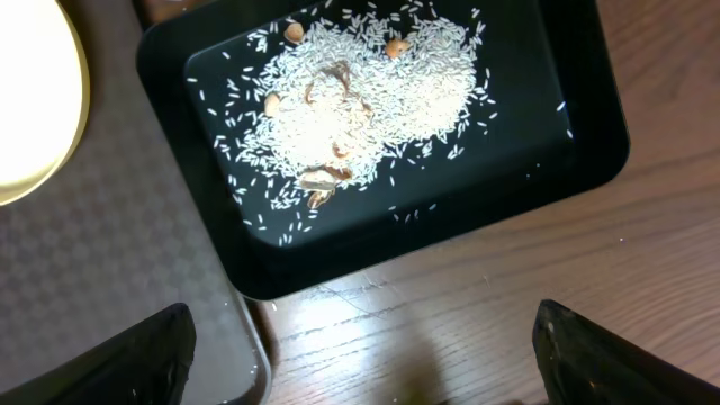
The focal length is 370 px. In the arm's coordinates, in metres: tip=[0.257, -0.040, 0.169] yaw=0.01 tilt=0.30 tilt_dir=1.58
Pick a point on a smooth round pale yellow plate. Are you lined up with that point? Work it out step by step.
Smooth round pale yellow plate: pixel (43, 66)
Where the gripper would land: (358, 217)
Error right in the image ≈ -0.222 m
Error up in the image ≈ 0.106 m
Image right, in the arm's axes = (cos(yaw), sin(yaw)) = (cos(0.01), sin(0.01)) = (1.000, 0.010)
Image up, in the arm's axes = (-sin(yaw), cos(yaw)) = (-0.010, 1.000)
Move = error right × image right + error up × image up = -0.222 × (1.000, 0.010) + 0.106 × (-0.010, 1.000) = (-0.223, 0.104) m
Target = tip + move = (0.257, -0.040) + (-0.223, 0.104) = (0.034, 0.064) m
Length of the move = √((-0.223)² + 0.104²) = 0.246 m
Lined up (within 0.02 m)? 0.246 ≥ 0.02, so no
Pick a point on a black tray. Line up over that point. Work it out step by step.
Black tray: pixel (525, 167)
Where the gripper would land: (358, 217)
Error right in the image ≈ 0.121 m
Error up in the image ≈ 0.038 m
Image right, in the arm's axes = (cos(yaw), sin(yaw)) = (cos(0.01), sin(0.01)) = (1.000, 0.010)
Image up, in the arm's axes = (-sin(yaw), cos(yaw)) = (-0.010, 1.000)
Move = error right × image right + error up × image up = 0.121 × (1.000, 0.010) + 0.038 × (-0.010, 1.000) = (0.121, 0.039) m
Target = tip + move = (0.257, -0.040) + (0.121, 0.039) = (0.378, -0.001) m
Length of the move = √(0.121² + 0.039²) = 0.127 m
Lined up already (within 0.02 m)? 0.127 ≥ 0.02, so no
